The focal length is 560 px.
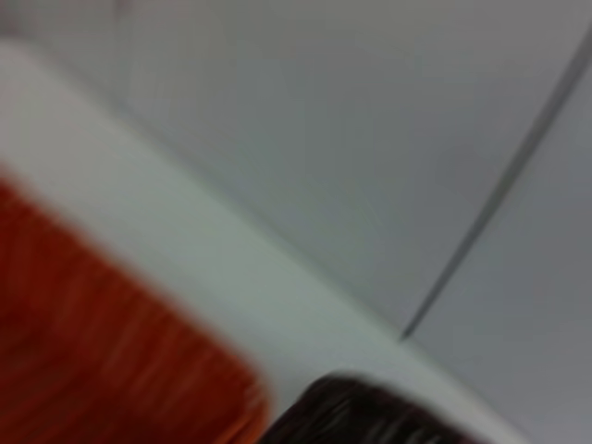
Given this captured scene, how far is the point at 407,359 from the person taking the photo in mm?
467

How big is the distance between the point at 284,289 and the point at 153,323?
17.5 centimetres

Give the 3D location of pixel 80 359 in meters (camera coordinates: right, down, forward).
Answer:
(-0.143, 0.087, 0.363)

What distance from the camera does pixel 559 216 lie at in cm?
37.9

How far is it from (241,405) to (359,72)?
0.259m

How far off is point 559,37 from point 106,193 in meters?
0.387

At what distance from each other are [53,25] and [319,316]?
0.458m

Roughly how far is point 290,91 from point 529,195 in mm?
211

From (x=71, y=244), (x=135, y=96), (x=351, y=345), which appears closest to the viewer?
(x=71, y=244)

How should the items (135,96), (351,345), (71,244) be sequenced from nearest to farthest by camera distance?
(71,244)
(351,345)
(135,96)

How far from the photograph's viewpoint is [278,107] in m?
0.491

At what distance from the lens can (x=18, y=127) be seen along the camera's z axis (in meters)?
0.552

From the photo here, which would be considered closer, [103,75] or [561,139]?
[561,139]

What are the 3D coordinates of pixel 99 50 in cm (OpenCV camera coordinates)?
(-22.0, -18.7, 61.2)

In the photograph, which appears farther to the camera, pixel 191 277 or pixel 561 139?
pixel 191 277

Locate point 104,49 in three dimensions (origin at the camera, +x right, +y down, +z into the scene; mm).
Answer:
(-213, -187, 607)

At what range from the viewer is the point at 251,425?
27.8 cm

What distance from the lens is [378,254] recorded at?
480mm

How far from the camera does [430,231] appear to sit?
0.440 m

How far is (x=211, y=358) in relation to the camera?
0.316m

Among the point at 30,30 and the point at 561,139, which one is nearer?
the point at 561,139

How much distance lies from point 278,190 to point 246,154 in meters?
0.048

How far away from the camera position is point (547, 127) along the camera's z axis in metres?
0.363
